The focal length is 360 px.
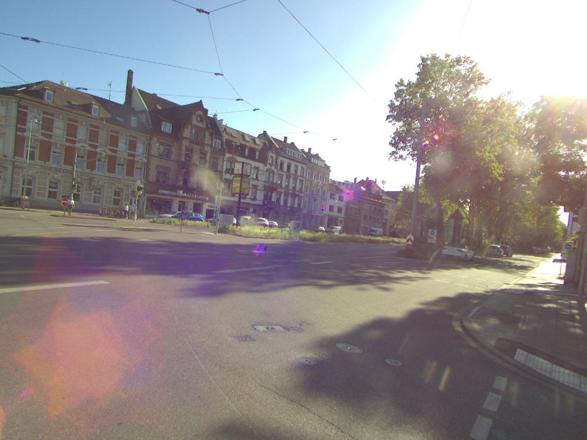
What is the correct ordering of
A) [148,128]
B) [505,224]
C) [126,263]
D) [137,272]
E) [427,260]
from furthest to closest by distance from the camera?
[505,224] → [148,128] → [427,260] → [126,263] → [137,272]

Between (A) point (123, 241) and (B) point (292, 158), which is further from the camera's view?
(B) point (292, 158)

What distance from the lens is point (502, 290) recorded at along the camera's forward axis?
44.7 feet

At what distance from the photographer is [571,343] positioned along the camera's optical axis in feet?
20.4

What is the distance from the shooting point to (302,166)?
80.1 m

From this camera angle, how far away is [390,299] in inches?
352

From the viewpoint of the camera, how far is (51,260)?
8.43 metres

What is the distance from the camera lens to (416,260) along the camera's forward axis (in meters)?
24.2

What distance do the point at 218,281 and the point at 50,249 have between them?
536 cm

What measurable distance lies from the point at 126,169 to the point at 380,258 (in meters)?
38.9

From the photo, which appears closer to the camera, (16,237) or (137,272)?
(137,272)

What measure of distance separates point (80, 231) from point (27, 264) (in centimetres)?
989

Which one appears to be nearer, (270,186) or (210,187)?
(210,187)

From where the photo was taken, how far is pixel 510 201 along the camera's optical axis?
49.0 m

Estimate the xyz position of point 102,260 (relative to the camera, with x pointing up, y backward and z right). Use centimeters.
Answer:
(-102, -943, -500)

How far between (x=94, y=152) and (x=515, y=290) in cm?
4664

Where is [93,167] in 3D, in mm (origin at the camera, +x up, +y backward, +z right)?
(6315, -44953, -24819)

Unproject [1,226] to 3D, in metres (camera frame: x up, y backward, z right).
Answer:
(-0.26, -14.59, -11.83)

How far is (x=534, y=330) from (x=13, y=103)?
1904 inches

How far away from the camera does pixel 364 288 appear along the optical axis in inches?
400

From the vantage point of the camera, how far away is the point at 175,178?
178ft

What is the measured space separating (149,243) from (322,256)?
8.58 meters

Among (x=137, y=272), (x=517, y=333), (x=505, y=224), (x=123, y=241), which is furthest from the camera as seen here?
(x=505, y=224)
